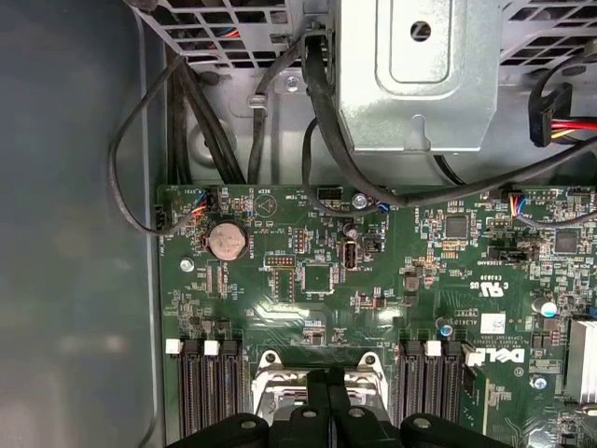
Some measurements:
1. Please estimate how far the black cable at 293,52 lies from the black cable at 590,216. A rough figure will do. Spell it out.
one hundred sixty-seven millimetres
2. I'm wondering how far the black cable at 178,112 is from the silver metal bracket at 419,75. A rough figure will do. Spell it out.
one hundred forty-five millimetres
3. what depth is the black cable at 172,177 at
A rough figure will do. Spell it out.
two hundred eleven millimetres
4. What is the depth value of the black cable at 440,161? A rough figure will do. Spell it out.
one hundred ninety-five millimetres
